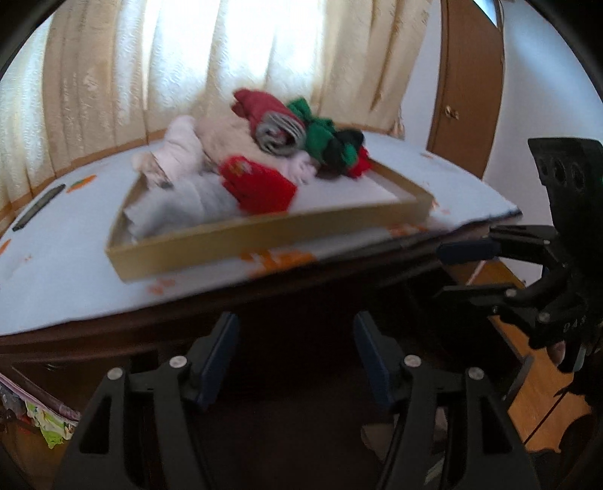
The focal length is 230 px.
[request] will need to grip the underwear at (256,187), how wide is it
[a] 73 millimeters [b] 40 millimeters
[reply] b
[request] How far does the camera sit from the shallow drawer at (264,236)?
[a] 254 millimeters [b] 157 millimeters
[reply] b
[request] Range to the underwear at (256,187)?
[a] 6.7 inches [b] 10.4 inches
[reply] a
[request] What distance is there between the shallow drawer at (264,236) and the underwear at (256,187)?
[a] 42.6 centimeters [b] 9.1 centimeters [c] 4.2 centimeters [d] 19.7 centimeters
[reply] c
